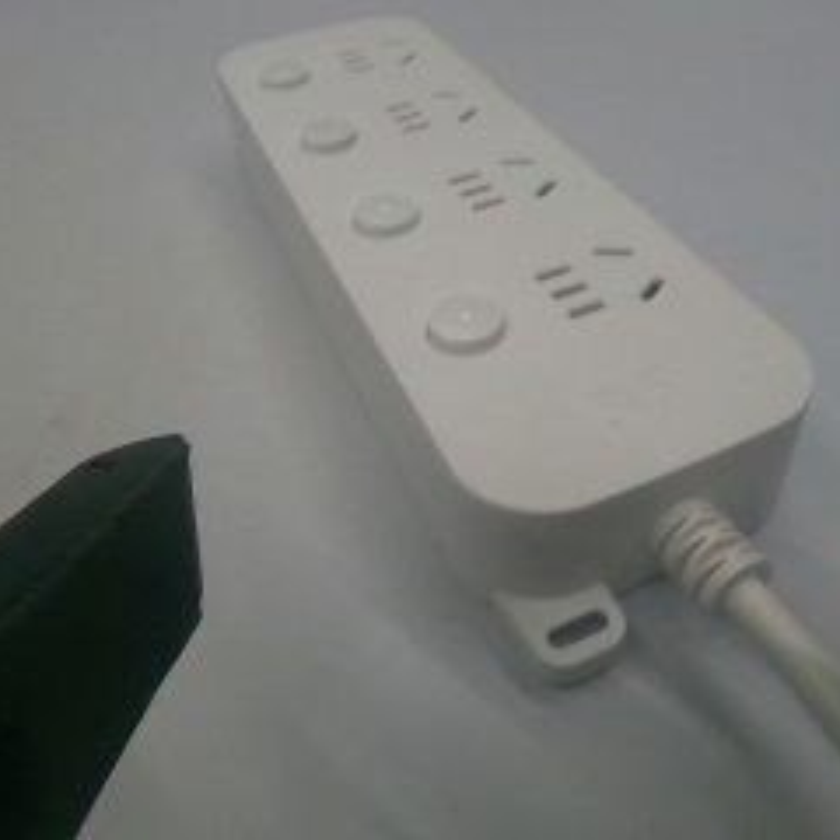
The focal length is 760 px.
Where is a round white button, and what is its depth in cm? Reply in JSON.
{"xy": [467, 320], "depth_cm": 14.1}
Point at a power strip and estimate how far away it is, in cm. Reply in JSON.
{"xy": [582, 379], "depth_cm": 13.1}
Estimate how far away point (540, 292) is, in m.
0.148
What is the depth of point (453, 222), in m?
0.165
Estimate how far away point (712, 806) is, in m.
0.114
